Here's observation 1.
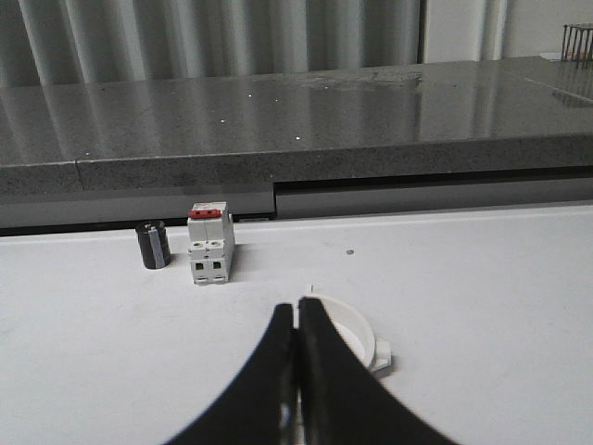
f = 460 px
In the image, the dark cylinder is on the left.
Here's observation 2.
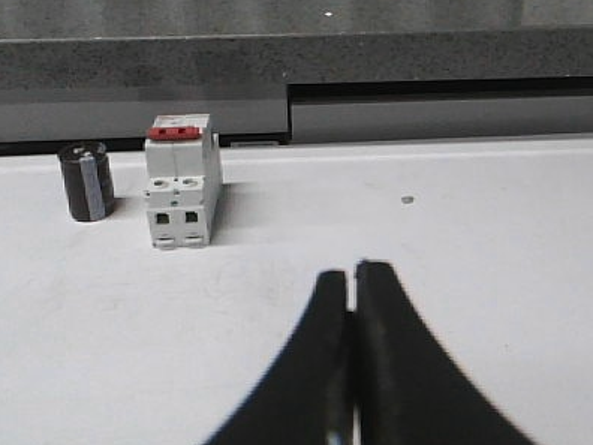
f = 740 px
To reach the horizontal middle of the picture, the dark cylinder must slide right.
